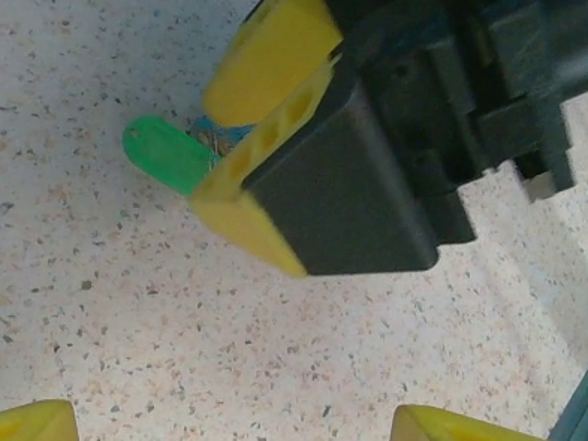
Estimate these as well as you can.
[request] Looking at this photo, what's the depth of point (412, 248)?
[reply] 15.6 cm
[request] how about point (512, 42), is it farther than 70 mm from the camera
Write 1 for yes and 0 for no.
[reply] 1
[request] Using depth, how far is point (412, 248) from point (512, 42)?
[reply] 5.6 cm
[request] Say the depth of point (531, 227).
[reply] 37.8 cm
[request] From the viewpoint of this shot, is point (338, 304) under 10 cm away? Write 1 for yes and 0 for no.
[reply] 0
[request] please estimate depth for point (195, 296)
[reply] 21.5 cm
